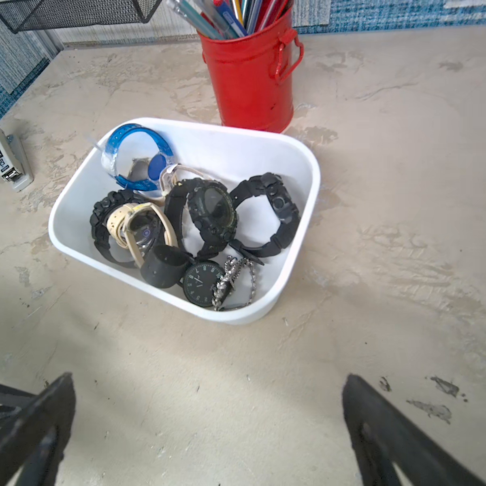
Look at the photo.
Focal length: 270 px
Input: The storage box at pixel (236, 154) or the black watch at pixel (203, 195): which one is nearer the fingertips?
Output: The black watch — that one's closer.
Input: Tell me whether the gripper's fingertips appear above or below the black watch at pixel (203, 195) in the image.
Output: The gripper's fingertips appear below the black watch at pixel (203, 195) in the image.
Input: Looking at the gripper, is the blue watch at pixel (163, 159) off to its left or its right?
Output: Hmm, left.
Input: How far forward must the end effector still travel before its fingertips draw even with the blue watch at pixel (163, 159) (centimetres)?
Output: 27.0 centimeters along the approach axis.
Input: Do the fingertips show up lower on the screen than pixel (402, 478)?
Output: No.
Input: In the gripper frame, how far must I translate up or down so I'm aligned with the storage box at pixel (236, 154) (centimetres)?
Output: Go 3.5 centimeters up.
